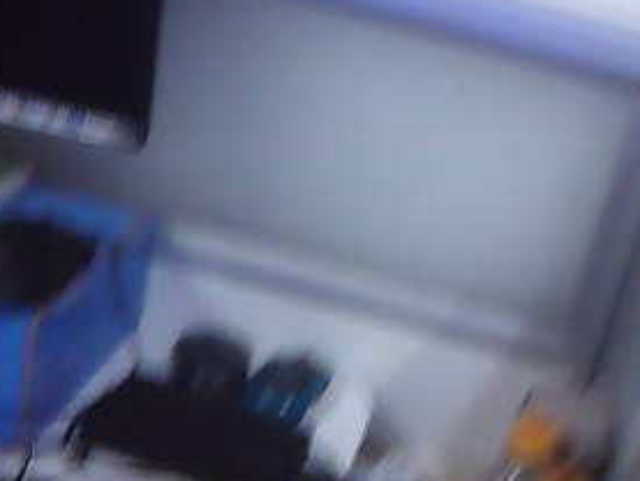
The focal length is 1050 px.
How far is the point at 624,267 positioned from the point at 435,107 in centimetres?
19.9

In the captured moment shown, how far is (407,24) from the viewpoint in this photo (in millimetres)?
800

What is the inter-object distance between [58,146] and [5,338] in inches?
8.07

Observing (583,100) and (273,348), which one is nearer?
(583,100)

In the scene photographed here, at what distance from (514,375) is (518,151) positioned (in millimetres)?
211

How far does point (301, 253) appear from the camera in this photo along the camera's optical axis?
928 millimetres

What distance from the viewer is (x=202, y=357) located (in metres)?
0.907

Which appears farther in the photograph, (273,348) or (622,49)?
(273,348)

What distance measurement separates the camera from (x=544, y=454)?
2.201 feet

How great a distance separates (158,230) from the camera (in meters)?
0.932

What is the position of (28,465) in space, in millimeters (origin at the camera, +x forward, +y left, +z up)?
(800, 203, -159)

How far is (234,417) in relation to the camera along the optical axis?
83.7 centimetres

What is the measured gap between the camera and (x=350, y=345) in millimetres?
944

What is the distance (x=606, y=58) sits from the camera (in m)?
0.755

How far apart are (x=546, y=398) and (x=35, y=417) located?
1.213ft

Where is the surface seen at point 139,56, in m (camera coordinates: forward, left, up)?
(0.771, 0.125, 0.130)

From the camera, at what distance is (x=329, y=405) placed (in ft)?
3.023

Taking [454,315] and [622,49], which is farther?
[454,315]

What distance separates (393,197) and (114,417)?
0.904ft

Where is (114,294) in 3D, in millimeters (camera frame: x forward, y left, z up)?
(879, 161, -43)

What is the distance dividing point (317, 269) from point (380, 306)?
0.206 ft
